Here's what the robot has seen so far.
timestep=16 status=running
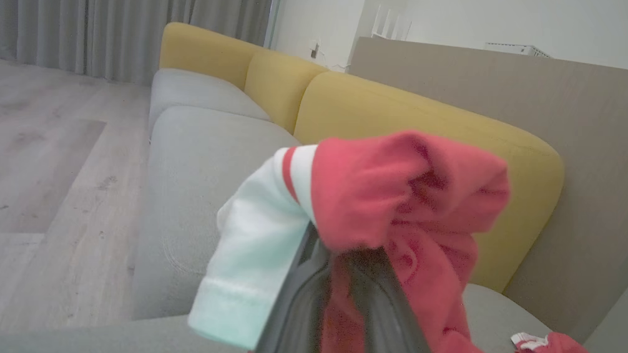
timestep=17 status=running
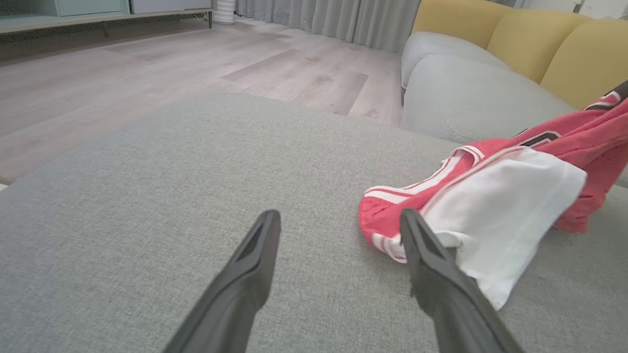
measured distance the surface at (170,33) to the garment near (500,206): 2.7 metres
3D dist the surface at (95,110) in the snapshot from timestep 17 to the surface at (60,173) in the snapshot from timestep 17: 1.1 metres
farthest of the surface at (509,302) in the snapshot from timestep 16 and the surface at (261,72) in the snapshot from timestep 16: The surface at (261,72) in the snapshot from timestep 16
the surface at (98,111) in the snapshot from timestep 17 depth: 1.2 metres
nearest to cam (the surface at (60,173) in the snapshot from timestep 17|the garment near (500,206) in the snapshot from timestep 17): The garment near (500,206) in the snapshot from timestep 17
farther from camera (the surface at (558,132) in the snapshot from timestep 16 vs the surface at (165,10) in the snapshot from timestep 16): The surface at (165,10) in the snapshot from timestep 16
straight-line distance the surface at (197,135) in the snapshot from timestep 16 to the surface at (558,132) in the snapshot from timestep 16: 1.0 metres
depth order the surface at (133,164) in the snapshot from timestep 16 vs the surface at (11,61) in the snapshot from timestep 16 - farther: The surface at (11,61) in the snapshot from timestep 16
